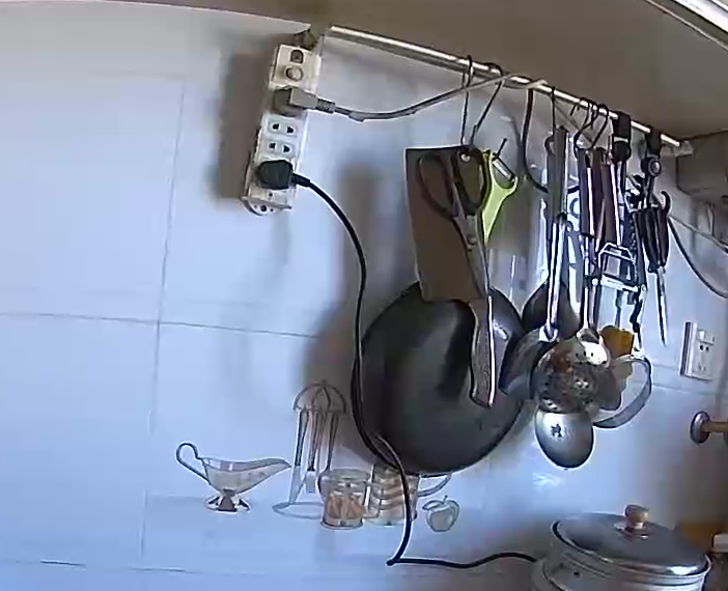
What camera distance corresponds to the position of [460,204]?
709 millimetres

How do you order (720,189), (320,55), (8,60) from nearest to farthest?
(8,60), (320,55), (720,189)

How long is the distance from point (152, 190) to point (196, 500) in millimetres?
359

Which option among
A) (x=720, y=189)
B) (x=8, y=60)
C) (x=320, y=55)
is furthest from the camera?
(x=720, y=189)

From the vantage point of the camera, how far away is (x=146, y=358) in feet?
2.200

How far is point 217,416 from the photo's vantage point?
0.695 m

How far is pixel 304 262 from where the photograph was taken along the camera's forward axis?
2.403ft

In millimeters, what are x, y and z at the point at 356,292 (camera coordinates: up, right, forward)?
(3, -9, 753)

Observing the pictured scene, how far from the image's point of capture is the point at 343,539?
2.444 feet

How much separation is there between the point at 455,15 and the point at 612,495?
0.694 metres

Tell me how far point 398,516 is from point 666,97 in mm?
664

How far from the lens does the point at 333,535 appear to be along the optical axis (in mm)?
740

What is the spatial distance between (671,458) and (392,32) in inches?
29.59

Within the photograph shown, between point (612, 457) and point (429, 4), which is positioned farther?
point (612, 457)

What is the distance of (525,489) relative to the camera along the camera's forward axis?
83.4 cm

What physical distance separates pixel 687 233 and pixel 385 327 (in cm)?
58.0

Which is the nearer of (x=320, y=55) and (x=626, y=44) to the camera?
(x=626, y=44)

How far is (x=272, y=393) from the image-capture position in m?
0.718

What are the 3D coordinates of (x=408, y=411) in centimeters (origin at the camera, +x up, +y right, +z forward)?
(-12.5, 5.0, 69.3)

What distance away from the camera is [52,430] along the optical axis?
0.631m

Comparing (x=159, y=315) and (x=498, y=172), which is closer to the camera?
(x=159, y=315)

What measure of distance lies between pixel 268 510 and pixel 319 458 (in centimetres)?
8.7

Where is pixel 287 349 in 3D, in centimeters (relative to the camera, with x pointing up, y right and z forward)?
(-6.2, -8.7, 72.5)
